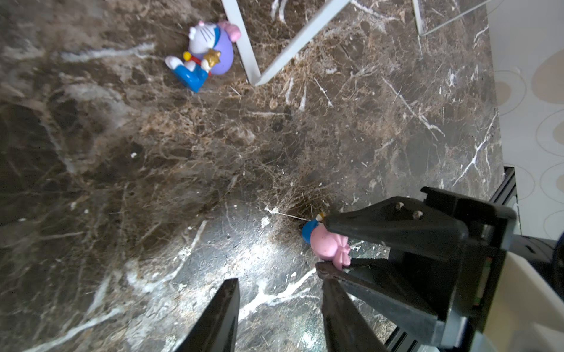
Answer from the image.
<question>Depth of point <203, 149> from the viewer, in centimeters? Tell me briefly.</question>
<answer>Looks like 14.6 cm.</answer>
<question>Calculate the distance from point <203, 149> to point <308, 284>. In centimeters, please. Tell me briefly.</question>
<answer>Approximately 15.3 cm.</answer>
<question>Of the two, point <356, 294> and point <308, 284>, which one is farther back? Tell me briefly.</question>
<answer>Point <308, 284> sits farther back.</answer>
